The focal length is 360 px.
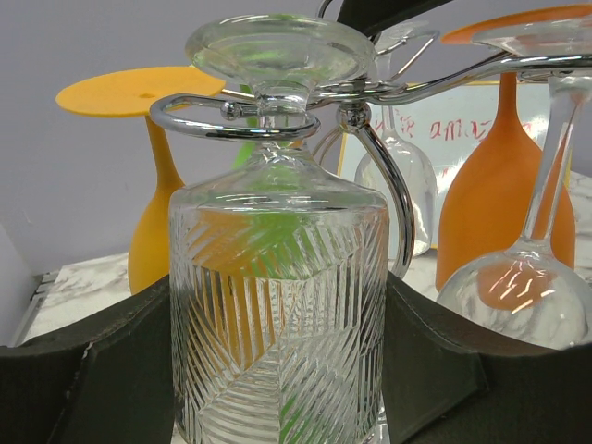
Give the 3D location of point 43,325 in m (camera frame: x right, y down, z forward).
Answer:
(-0.380, 0.147, 0.533)

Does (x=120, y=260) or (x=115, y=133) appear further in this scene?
(x=120, y=260)

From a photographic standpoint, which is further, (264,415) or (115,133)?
(115,133)

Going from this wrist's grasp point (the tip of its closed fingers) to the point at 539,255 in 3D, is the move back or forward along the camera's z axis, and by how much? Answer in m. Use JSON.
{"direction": "forward", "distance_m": 0.024}

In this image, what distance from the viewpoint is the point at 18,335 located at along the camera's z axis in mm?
539

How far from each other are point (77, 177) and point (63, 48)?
0.20m

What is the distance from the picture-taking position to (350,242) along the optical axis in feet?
0.33

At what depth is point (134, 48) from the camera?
560 millimetres

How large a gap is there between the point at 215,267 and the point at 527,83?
0.64 meters

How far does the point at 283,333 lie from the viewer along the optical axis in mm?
94

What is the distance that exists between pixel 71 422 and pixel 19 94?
25.95 inches

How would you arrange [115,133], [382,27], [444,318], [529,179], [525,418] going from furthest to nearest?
[115,133] → [529,179] → [382,27] → [444,318] → [525,418]

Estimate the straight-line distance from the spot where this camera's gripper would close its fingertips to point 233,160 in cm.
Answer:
57.1

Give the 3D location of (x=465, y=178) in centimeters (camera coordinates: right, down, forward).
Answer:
(10.9, -3.2, 23.6)

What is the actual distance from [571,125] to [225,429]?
0.19 metres

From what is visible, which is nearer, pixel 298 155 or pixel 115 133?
pixel 298 155

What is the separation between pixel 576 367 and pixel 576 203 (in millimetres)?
840

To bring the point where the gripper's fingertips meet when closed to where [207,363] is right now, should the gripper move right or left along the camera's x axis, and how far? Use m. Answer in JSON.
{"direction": "left", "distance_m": 0.018}

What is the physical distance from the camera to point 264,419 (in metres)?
0.10

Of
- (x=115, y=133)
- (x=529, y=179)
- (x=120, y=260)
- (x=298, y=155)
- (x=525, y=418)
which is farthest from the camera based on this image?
(x=120, y=260)

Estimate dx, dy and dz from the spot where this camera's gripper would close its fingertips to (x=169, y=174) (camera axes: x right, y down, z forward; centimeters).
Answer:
(-6.2, -4.7, 4.3)

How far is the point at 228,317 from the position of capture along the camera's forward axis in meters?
0.10

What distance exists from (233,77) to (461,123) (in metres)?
0.57

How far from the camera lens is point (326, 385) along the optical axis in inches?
3.87

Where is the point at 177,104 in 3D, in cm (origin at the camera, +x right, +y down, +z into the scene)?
(-5.4, -5.4, 16.1)

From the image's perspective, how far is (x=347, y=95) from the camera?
191 mm

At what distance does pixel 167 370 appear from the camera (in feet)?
0.36
